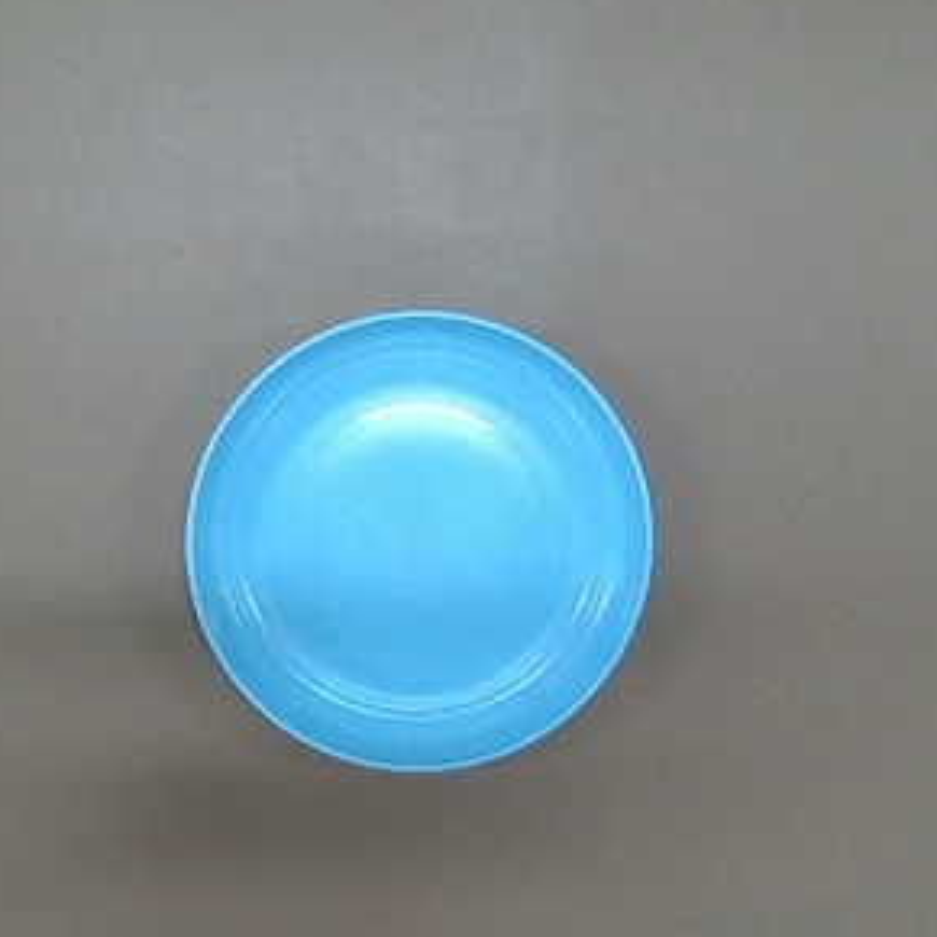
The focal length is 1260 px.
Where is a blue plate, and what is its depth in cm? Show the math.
Location: (421, 525)
Edges: (189, 541), (651, 541)
Size in pixels = 651 - 189 = 462 px
Real size ≈ 19.8 cm
Distance from the camera = focal length * real size / size in pixels = 1260 * 19.8 / 462 = 54.0 cm
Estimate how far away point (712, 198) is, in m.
0.535
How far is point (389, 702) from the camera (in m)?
0.559
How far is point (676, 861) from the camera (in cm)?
58.1
